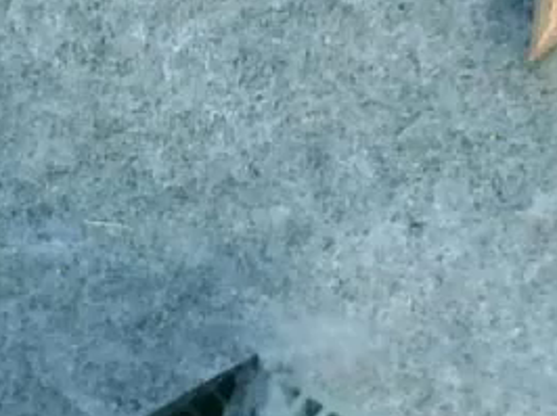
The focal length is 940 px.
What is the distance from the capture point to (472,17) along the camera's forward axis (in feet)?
0.45

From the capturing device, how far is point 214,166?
5.43 inches

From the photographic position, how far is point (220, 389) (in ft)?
0.40

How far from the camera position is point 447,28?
0.447 ft

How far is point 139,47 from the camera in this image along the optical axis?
142mm

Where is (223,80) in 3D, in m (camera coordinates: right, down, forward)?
(-0.008, -0.019, 0.139)

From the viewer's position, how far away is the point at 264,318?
134mm

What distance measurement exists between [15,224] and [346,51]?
0.06 m

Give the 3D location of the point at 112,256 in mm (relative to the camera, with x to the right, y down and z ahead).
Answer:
(-24, 7, 138)

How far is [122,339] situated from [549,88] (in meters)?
0.07

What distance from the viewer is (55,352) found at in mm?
137

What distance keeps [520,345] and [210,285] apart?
1.74 inches

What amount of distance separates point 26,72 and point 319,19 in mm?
45

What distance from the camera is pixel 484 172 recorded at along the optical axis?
133 mm

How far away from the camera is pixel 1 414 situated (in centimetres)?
13.7

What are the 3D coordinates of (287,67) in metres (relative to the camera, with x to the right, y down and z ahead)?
(0.001, -0.020, 0.138)

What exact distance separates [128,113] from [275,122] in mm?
22
